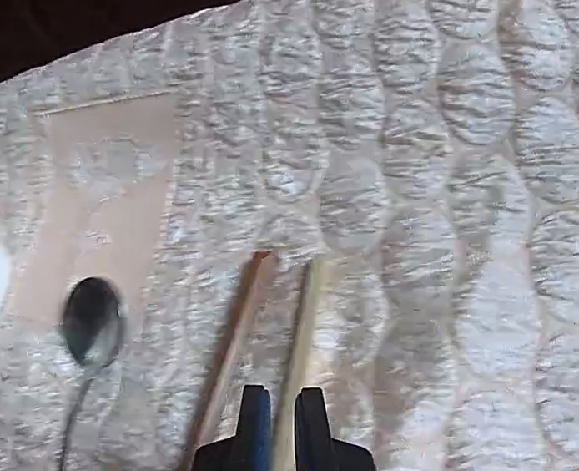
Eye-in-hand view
> Do you have the darker chopstick in sight?
Yes.
> How much is the distance from pixel (68, 358) to the quilted cream cloth seen at (558, 220)?
Around 221 mm.
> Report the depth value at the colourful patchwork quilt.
No colourful patchwork quilt in view, so I can't say.
> Where in the image can you see a pale chopstick?
(305, 319)
